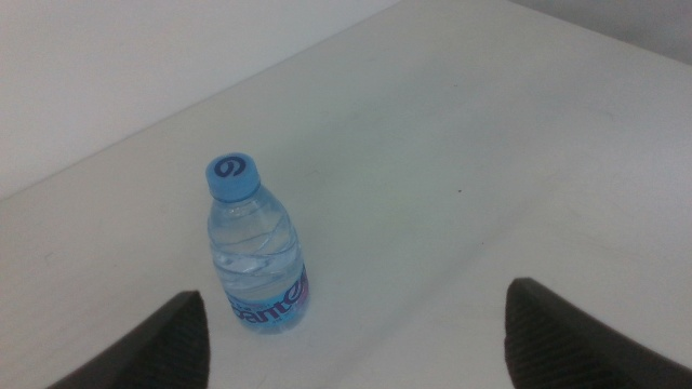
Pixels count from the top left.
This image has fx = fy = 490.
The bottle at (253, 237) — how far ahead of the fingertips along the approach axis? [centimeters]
About 18 centimeters along the axis.
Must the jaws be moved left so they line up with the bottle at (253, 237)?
yes
